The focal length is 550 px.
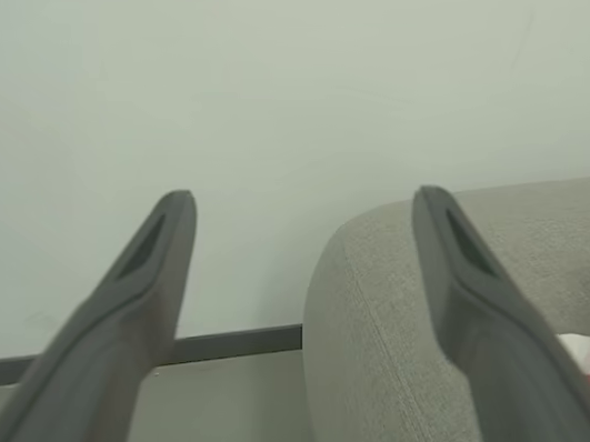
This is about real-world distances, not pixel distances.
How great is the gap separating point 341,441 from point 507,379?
414 mm

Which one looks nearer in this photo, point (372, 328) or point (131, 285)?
point (131, 285)

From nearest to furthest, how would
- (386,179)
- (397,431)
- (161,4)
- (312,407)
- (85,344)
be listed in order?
(85,344) → (397,431) → (312,407) → (161,4) → (386,179)

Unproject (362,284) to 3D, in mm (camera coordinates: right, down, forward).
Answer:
(61, 57, 493)

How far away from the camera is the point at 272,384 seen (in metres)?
0.880

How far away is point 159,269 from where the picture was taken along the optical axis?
92 millimetres

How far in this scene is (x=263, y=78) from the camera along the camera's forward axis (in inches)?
28.48

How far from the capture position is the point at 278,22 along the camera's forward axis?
0.693 m

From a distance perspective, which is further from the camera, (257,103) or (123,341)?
(257,103)

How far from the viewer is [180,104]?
28.63 inches

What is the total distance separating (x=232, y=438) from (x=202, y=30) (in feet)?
1.834

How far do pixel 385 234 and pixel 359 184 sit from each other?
285 mm

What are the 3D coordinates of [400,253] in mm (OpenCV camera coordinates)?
(95, 29, 496)

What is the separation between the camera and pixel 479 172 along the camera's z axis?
81.8 centimetres

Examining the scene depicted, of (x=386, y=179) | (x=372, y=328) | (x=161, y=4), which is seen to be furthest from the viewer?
(x=386, y=179)

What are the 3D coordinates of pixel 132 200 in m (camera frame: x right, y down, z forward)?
(-0.229, -0.030, 0.779)

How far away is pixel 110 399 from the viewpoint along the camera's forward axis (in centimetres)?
7.6

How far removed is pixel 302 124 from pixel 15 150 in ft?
1.271

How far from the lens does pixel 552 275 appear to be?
0.427 meters

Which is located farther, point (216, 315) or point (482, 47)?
point (216, 315)

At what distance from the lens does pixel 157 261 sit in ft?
0.306

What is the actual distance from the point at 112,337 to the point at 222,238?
29.65 inches

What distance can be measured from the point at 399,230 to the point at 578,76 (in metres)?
0.423
